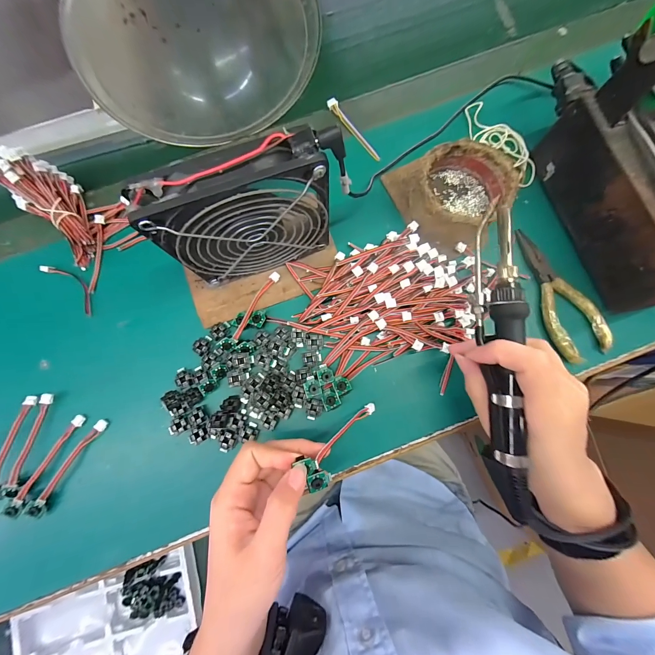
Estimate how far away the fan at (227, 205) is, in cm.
22.0
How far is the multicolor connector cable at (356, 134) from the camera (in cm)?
30.5
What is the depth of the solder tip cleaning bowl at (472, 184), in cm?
26.7
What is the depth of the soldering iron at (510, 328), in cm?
19.4
